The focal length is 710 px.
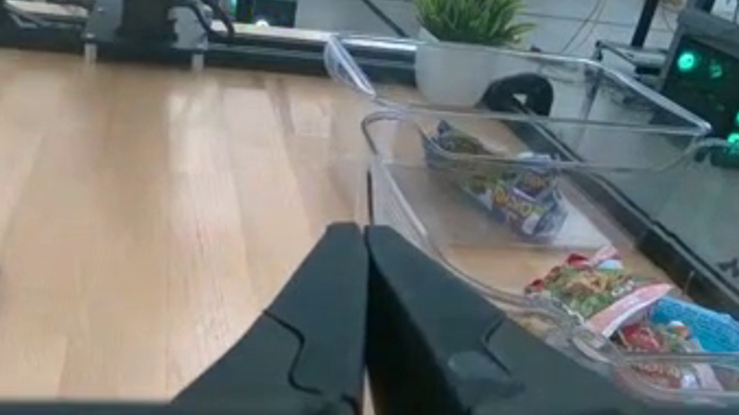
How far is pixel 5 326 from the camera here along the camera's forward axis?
1.085 ft

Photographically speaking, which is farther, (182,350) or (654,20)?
(654,20)

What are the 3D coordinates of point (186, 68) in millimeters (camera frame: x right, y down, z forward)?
(-188, -142, 708)

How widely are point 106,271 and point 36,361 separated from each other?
0.08 metres

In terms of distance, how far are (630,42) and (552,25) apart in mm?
412

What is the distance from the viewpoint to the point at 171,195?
47.3cm

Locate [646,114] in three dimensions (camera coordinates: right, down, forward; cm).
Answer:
(20.9, -7.2, 56.0)

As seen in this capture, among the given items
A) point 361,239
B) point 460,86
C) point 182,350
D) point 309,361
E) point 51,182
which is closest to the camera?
point 309,361

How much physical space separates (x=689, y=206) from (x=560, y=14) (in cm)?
351.8

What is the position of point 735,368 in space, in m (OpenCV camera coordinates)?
(0.178, 0.077, 0.373)

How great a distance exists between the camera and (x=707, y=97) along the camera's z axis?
3.30 meters

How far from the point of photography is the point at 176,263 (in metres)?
0.41

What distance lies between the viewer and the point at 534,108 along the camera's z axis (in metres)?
0.76

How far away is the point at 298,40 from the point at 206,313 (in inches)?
18.94

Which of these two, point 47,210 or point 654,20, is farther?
point 654,20

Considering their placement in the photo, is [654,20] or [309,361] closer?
[309,361]

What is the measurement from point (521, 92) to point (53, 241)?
1.671ft

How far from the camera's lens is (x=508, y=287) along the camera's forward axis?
458 millimetres

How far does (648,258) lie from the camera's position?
52.3 centimetres

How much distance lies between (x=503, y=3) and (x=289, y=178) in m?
0.32

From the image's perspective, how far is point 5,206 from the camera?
41.8cm

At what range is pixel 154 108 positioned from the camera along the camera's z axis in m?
0.60

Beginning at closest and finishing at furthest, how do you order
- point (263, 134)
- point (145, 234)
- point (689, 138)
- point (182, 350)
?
point (182, 350), point (145, 234), point (689, 138), point (263, 134)
